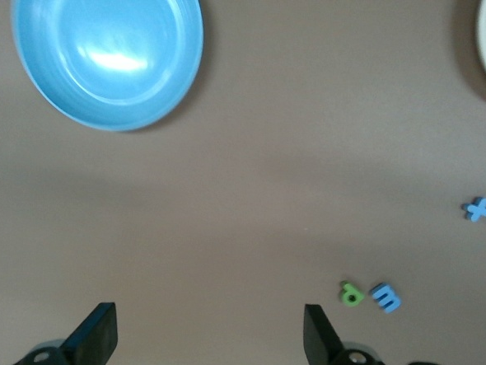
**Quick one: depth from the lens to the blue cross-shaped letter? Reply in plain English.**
Estimated at 38.2cm.

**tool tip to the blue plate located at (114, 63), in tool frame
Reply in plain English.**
11.8cm left, 19.8cm up and 20.6cm forward, gripper frame.

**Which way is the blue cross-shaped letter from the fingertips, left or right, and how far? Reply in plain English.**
Around 31.1cm right.

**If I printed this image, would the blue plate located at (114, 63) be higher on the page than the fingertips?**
Yes.

